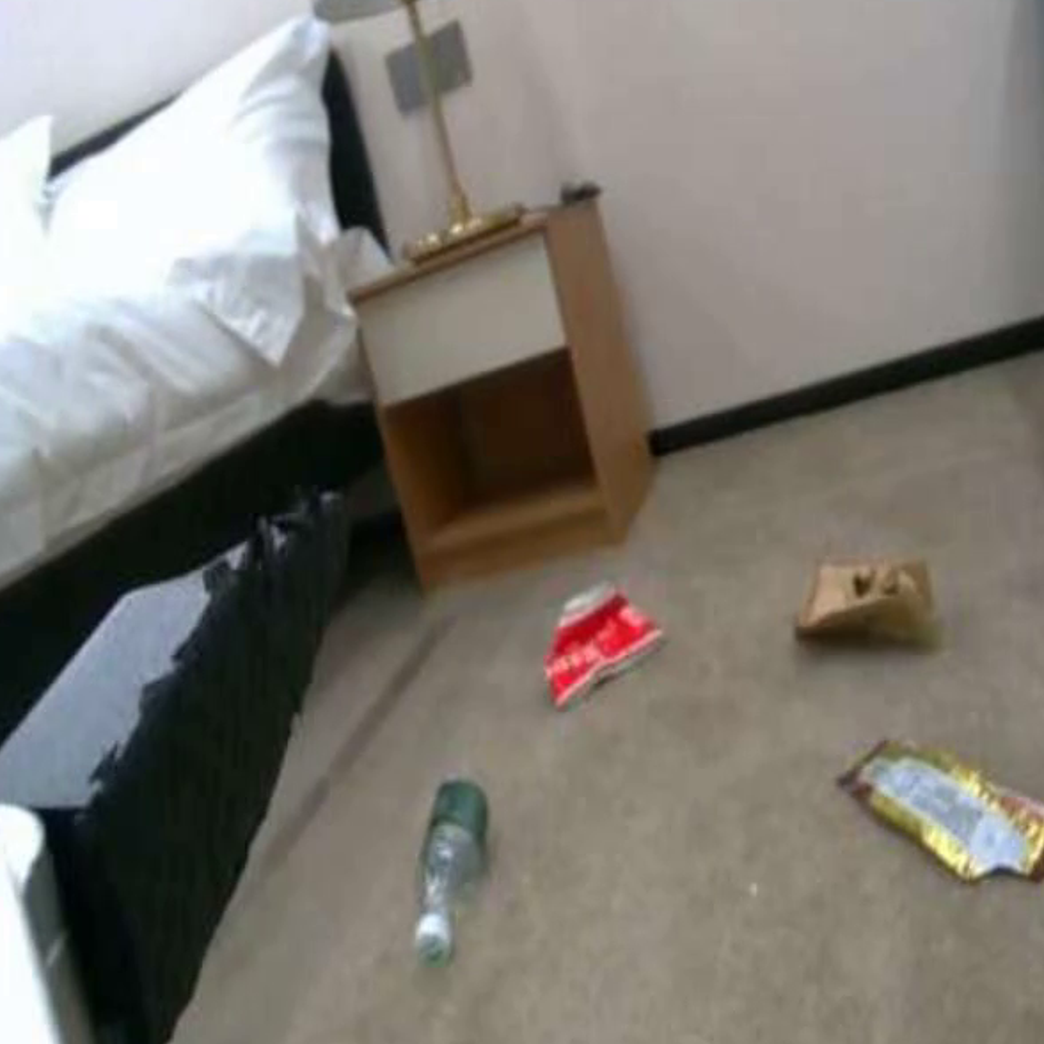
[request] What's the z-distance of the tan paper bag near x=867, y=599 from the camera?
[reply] 96.8 centimeters
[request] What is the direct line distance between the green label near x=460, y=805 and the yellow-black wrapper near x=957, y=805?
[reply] 47.2 centimeters
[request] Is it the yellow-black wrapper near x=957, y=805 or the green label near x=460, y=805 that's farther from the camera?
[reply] the green label
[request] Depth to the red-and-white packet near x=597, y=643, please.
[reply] 115.3 centimeters
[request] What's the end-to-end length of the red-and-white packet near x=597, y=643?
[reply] 14.3 centimeters
